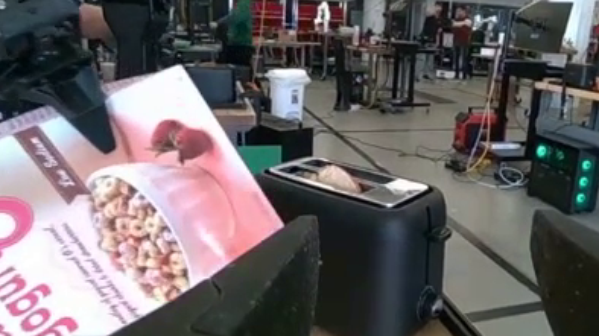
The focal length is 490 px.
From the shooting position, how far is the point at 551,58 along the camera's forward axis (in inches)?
157.29

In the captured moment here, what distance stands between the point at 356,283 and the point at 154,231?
23.4cm

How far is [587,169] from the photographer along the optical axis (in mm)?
3295

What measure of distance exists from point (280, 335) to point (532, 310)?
2.447 m

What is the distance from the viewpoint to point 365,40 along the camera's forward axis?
19.433 feet

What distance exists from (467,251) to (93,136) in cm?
268.3

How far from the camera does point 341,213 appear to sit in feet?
1.798

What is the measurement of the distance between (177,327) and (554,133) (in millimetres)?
4106

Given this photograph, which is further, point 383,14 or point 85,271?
point 383,14

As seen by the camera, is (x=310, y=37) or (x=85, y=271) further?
(x=310, y=37)

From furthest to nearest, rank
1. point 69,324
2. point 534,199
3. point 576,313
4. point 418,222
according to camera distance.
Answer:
point 534,199
point 418,222
point 69,324
point 576,313

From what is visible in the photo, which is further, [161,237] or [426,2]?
[426,2]

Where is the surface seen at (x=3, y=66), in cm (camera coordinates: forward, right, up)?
(40.3, -22.1, 7.7)

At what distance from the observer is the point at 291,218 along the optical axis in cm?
60.2

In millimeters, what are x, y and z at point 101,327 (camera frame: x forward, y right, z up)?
(391, -145, -119)

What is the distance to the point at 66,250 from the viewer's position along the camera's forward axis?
15.83 inches

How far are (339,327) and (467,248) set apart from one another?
8.101 ft

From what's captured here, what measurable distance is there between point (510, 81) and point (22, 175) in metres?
4.760

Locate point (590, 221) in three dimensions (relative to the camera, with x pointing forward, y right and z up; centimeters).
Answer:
(317.6, 201.8, -37.2)

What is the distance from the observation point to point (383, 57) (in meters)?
5.979

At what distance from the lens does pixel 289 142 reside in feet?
7.752

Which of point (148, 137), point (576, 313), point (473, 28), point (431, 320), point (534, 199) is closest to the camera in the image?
point (576, 313)

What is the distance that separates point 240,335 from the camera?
65 millimetres
